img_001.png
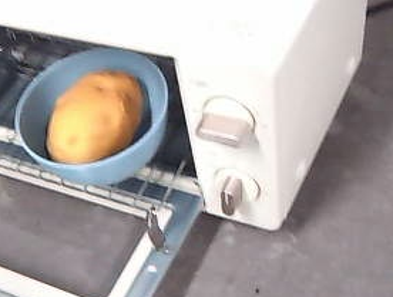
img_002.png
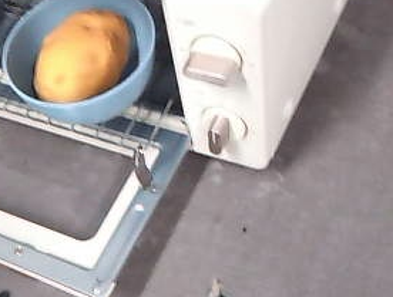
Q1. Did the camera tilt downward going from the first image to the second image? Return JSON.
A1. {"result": "yes"}

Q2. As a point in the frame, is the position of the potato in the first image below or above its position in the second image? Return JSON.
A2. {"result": "below"}

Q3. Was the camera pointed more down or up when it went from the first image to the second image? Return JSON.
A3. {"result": "down"}

